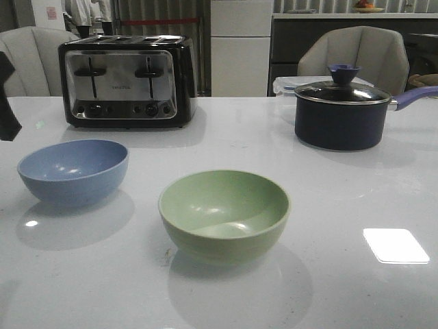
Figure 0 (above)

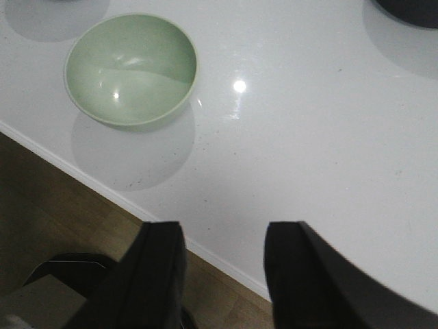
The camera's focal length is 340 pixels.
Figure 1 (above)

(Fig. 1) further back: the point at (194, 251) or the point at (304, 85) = point at (304, 85)
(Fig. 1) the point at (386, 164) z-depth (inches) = 14.4
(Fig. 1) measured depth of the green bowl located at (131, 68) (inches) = 15.4
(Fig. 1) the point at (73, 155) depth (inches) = 14.4
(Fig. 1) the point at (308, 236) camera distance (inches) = 3.8
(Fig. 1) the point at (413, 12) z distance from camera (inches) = 16.4
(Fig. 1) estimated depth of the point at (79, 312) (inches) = 2.9
